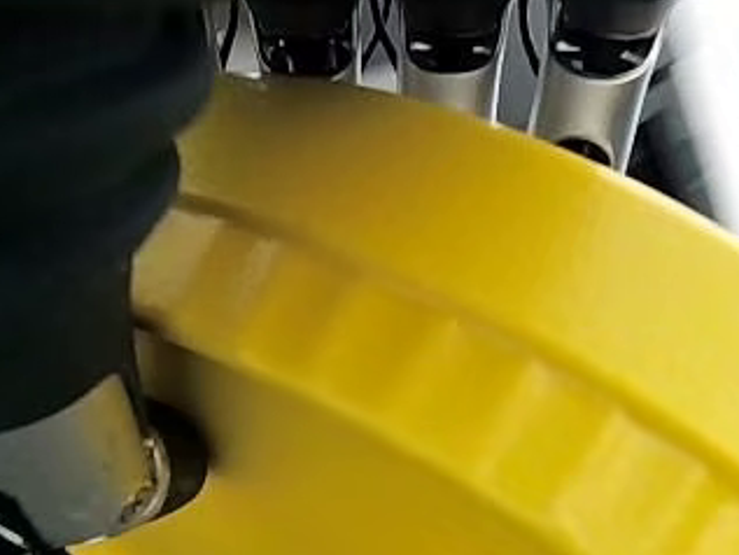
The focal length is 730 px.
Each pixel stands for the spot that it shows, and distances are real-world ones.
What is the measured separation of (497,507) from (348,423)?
0.018 m

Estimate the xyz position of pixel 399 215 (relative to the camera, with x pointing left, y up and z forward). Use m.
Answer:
(-0.003, 0.007, 0.083)

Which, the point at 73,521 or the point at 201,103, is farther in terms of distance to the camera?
the point at 73,521

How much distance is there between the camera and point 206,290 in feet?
0.286

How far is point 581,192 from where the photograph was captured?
0.271ft

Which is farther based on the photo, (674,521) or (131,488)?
(131,488)

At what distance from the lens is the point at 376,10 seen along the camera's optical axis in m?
0.177

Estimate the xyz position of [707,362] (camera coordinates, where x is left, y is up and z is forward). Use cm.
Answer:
(-3.5, -0.9, 7.5)

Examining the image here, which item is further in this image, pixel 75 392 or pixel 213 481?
pixel 213 481

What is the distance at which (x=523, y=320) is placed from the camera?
0.075m

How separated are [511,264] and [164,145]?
0.037 metres

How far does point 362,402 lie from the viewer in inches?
3.07

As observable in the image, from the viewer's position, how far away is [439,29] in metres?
0.123

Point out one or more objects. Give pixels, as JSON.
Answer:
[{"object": "plate", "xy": [607, 500]}]

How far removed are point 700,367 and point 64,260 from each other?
62mm

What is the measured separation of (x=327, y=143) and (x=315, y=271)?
0.67 inches

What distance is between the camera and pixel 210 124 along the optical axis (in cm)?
9.6

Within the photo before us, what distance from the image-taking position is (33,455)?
82 millimetres
